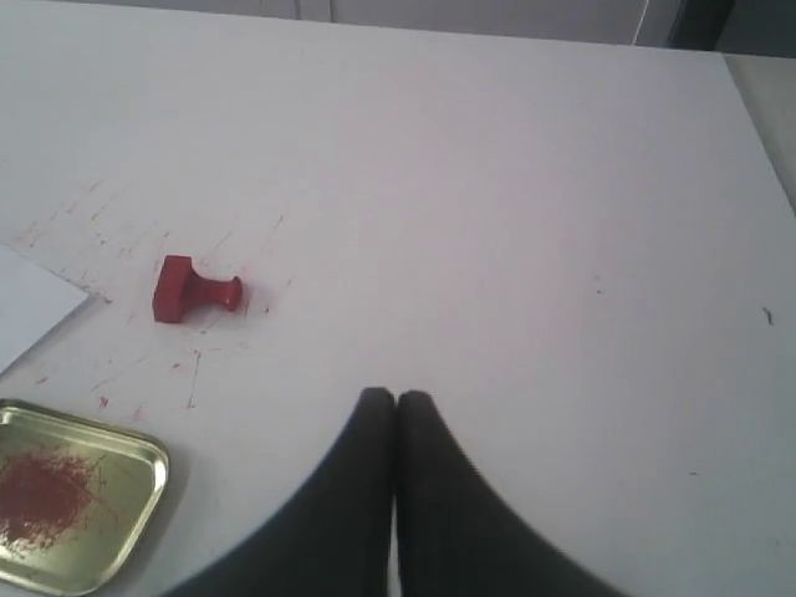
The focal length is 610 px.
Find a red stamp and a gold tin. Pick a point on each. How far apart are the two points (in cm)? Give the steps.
Red stamp: at (193, 291), depth ≈ 40.3 cm
Gold tin: at (62, 491), depth ≈ 32.9 cm
Offset in the image plane ≈ 11.3 cm
Depth offset = 40.3 - 32.9 = 7.4 cm
Total distance = √(offset in the image plane² + depth offset²) = √(11.3² + 7.4²) = 13.5 cm
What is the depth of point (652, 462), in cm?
33.5
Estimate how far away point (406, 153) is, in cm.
50.3
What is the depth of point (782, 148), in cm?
52.8
